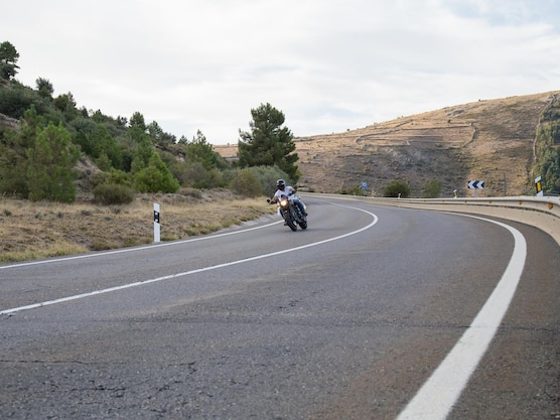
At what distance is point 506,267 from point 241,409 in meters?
6.22

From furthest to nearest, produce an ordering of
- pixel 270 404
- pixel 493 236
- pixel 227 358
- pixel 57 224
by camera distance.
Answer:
pixel 57 224 > pixel 493 236 > pixel 227 358 > pixel 270 404

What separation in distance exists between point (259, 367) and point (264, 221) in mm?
24573

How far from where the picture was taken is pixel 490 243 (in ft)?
39.9

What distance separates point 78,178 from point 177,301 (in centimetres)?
3667

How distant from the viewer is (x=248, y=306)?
593 centimetres

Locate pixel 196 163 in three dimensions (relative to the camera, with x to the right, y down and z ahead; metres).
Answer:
(-7.37, -4.11, 53.40)

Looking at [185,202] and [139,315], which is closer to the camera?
[139,315]

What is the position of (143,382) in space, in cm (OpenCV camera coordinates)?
(-83, 104, 364)

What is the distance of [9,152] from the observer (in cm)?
3325

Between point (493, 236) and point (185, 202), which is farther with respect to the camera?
point (185, 202)

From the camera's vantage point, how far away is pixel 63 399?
3376 millimetres

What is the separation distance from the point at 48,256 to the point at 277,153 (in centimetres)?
5845

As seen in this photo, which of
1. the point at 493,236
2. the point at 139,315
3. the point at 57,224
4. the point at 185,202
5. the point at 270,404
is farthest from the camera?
the point at 185,202

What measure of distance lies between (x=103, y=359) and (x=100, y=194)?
29.9 metres

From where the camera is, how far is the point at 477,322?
5.02 meters

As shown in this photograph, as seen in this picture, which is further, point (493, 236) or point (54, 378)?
point (493, 236)

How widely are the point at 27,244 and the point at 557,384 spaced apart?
13.2 metres

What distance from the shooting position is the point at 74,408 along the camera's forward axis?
3.23m

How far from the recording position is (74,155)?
3150 centimetres

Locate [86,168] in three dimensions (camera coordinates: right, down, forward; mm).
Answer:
(-13734, -2927, 42761)

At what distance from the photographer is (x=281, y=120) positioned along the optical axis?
71.4 m

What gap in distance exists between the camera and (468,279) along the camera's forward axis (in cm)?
737
